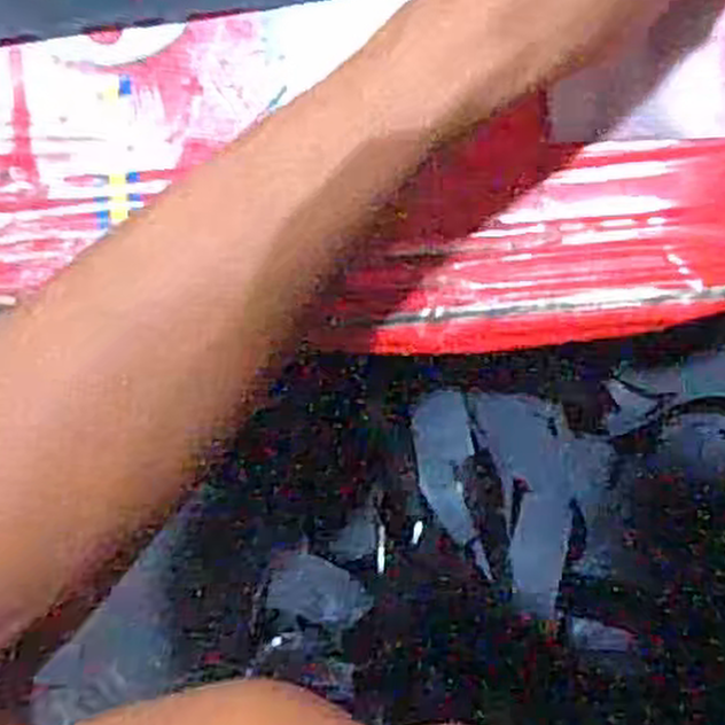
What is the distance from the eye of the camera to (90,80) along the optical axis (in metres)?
0.34

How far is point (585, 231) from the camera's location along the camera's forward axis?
1.065 feet

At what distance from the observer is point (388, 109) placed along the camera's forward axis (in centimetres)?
24.4

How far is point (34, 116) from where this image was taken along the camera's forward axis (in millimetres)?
335

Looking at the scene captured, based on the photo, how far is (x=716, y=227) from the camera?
1.002 feet

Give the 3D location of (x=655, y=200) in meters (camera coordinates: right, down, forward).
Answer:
(0.107, -0.060, 0.313)

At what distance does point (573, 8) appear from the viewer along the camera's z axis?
24.0 centimetres

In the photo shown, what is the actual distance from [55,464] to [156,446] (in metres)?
0.03

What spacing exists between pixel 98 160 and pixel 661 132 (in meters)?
0.20

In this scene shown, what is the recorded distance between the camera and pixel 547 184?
0.33 meters

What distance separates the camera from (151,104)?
339 millimetres

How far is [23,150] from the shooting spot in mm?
337

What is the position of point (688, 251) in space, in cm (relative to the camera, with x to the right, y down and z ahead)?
(11.8, -4.0, 31.1)

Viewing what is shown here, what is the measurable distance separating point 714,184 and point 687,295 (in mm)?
41

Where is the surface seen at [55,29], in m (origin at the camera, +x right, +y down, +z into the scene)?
(-0.105, -0.119, 0.337)
